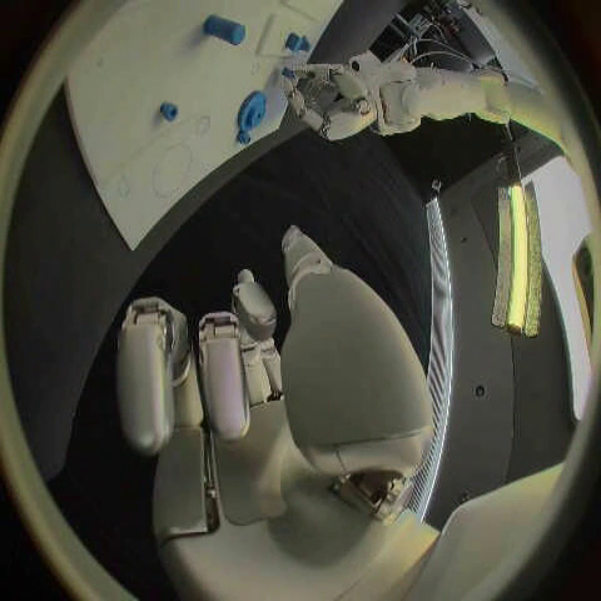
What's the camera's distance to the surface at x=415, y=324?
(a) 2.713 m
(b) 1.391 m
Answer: b
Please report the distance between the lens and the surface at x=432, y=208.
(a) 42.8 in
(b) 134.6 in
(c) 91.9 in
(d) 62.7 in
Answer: c
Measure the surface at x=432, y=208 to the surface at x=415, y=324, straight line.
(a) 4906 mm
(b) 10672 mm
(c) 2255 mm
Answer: c
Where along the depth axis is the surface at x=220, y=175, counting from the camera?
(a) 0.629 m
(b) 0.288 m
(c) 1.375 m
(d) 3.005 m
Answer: b
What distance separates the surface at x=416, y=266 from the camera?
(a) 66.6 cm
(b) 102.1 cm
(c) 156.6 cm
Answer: c
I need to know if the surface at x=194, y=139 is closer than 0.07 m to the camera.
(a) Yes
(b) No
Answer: b
